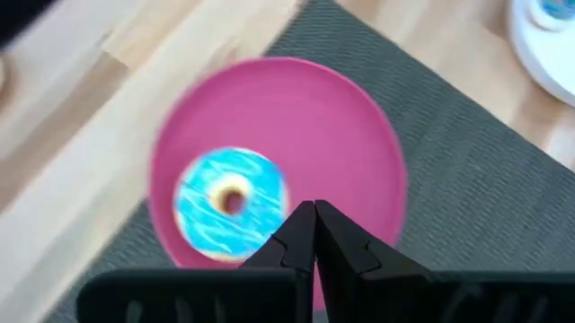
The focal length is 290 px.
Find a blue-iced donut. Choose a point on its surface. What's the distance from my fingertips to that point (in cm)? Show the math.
Where the fingertips would meet: at (316, 215), depth ≈ 11.0 cm
Blue-iced donut: at (232, 170), depth ≈ 20.8 cm
Ahead = object depth - fingertip depth = 20.8 - 11.0 = 9.8 cm
Right of the fingertips ≈ -5.1 cm
Down from the fingertips ≈ -1.5 cm
Distance = sqrt(ahead^2 + right^2 + down^2) = sqrt(9.8^2 + (-5.1)^2 + (-1.5)^2) = 11.1 cm
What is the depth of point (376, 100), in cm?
27.3
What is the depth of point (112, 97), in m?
0.242
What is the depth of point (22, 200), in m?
0.219
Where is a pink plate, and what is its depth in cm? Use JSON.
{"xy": [276, 107], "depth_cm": 25.0}
